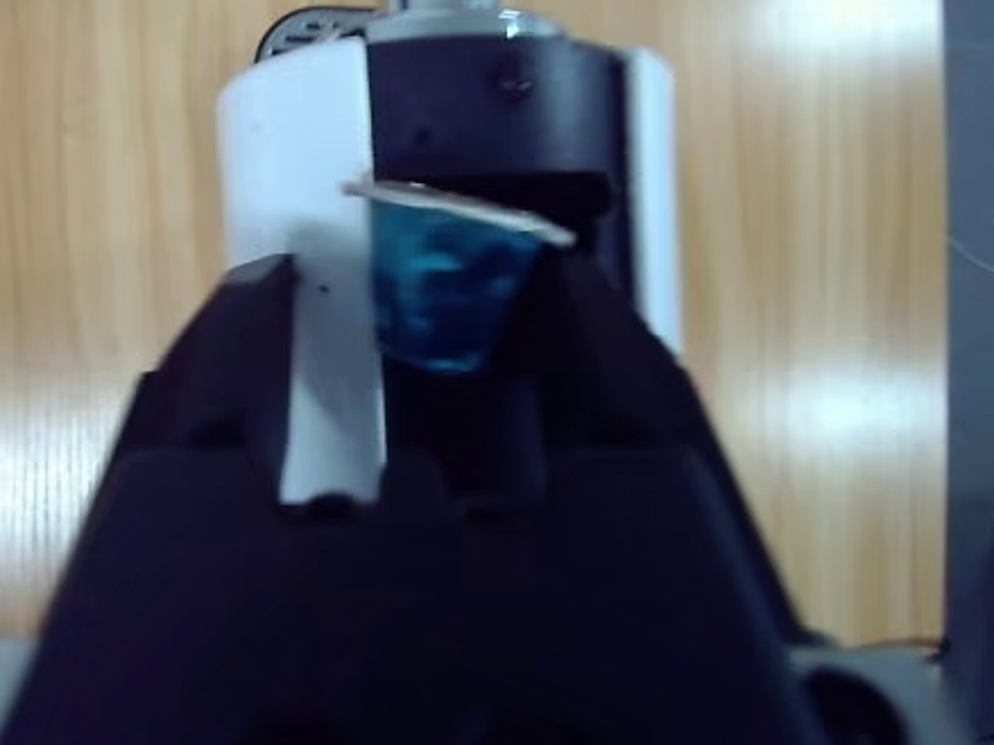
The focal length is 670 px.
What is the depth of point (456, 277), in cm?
11.3
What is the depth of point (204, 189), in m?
0.313
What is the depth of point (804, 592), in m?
0.395
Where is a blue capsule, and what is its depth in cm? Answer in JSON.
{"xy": [440, 286], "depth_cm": 11.3}
